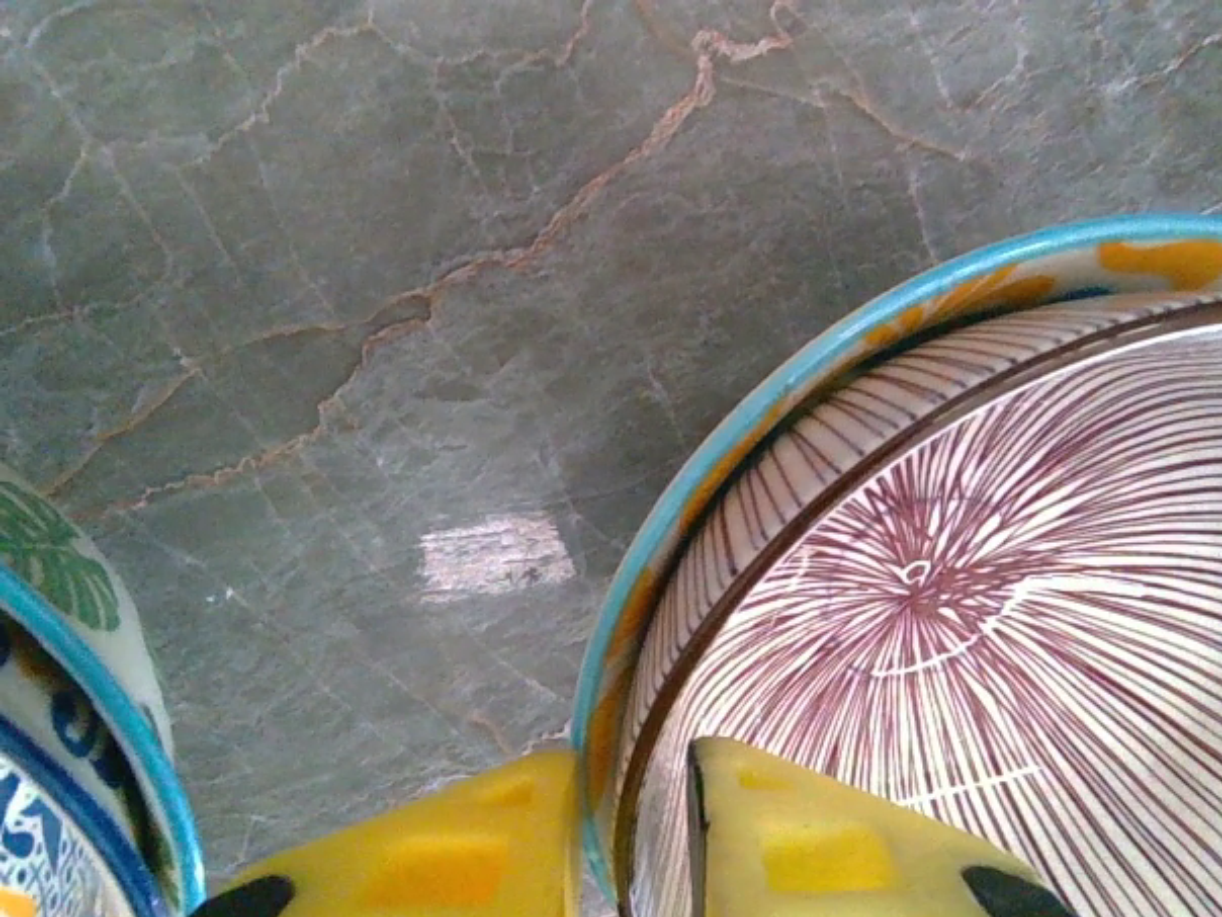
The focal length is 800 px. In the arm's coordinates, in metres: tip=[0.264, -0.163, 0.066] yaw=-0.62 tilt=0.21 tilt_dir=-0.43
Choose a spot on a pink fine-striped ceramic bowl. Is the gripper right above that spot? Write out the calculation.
Pink fine-striped ceramic bowl: at (992, 592)
Where the gripper would land: (647, 782)
Offset right in the image: about 0.059 m
Offset up in the image: about 0.005 m
Image right, in the arm's axes = (cos(yaw), sin(yaw)) = (cos(-0.62), sin(-0.62)) = (0.814, -0.581)
Image up, in the arm's axes = (-sin(yaw), cos(yaw)) = (0.581, 0.814)
Move = offset right * image right + offset up * image up = 0.059 * (0.814, -0.581) + 0.005 * (0.581, 0.814) = (0.051, -0.030) m
New position = tip + move = (0.264, -0.163) + (0.051, -0.030) = (0.315, -0.193) m
Distance to move = sqrt(0.051^2 + (-0.030)^2) = 0.059 m
Lined up (within 0.02 m)? 0.059 >= 0.02, so no
